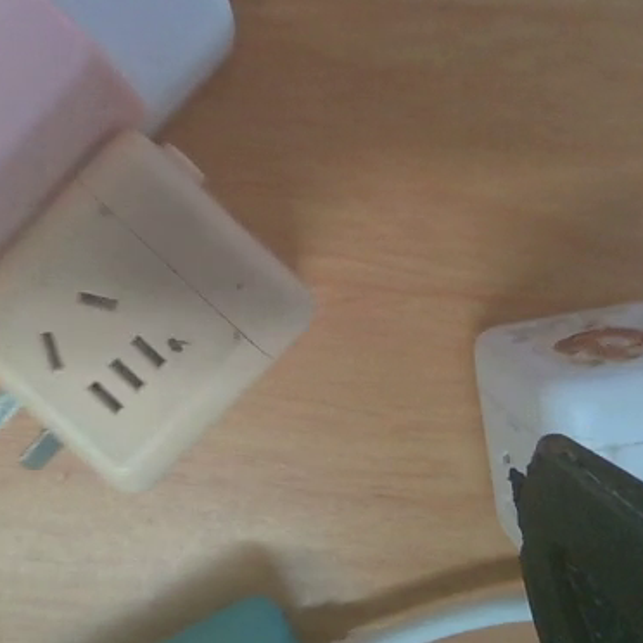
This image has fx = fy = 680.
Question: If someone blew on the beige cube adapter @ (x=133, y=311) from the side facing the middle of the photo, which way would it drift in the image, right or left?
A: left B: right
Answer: A: left

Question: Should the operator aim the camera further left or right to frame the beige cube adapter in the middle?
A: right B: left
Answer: B: left

